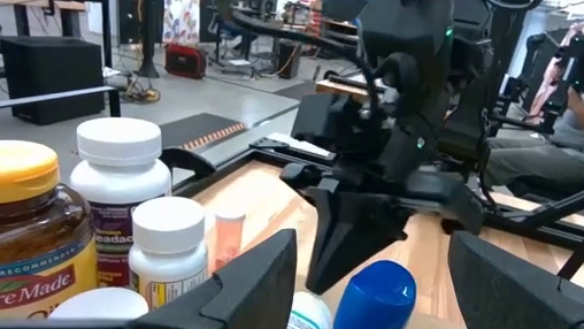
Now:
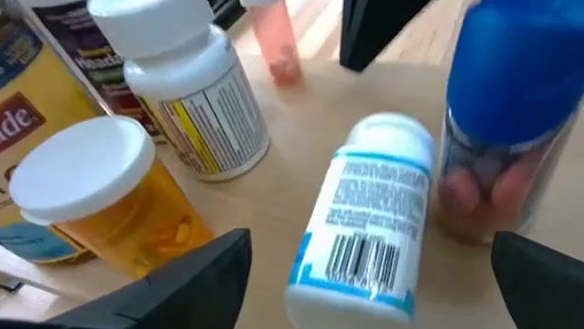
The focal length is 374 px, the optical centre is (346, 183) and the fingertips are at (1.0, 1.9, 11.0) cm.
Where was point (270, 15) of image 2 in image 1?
[229, 229]
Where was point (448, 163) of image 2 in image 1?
out of view
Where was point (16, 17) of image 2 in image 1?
[88, 212]
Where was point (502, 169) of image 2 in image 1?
out of view
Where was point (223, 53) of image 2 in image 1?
[202, 258]
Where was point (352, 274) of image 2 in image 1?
out of view
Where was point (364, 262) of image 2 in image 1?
out of view
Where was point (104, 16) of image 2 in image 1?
[144, 227]
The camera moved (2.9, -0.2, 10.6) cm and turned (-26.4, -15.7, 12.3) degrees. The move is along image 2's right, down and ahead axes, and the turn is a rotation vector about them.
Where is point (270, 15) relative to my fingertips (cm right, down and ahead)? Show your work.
Match in image 1: (229, 229)
Lens distortion: small
Corrected for the turn = (229, 229) rotated by (26.4, 15.7, -12.3) degrees = (327, 67)
Disparity in x = 327 - 270 = 57 px
Pixels from centre = 327 - 346 = -19 px
Depth = (focal length · move right - pixels from centre · move ahead) / disparity = (374 · 2.9 - (-19) · 10.6) / 57 = (1084.6 - (-201.4)) / 57 = 1286 / 57 = 22.6 cm
Right of the camera = (x - centre x) · depth / focal length = (270 - 346) · 22.6 / 374 = -4.6 cm
Down from the camera = (y - centre y) · depth / focal length = (15 - 183) · 22.6 / 374 = -10.2 cm
From the fingertips = (right, down, depth) - fingertips = (-4.6, -10.2, 22.6) - (1.0, 1.9, 11.0) = (-5.6, -12.1, 11.6) cm
Between the fingers? no
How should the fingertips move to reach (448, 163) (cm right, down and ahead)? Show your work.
Match in image 1: out of view, so can't triangulate
Estimated depth ≈ 13.1 cm
Right of the camera = (x - centre x) · depth / focal length = (448 - 346) · 13.1 / 374 = 3.6 cm
Down from the camera = (y - centre y) · depth / focal length = (163 - 183) · 13.1 / 374 = -0.7 cm
From the fingertips = (right, down, depth) - fingertips = (3.6, -0.7, 13.1) - (1.0, 1.9, 11.0) = (2.6, -2.6, 2.1) cm
Between the fingers? no
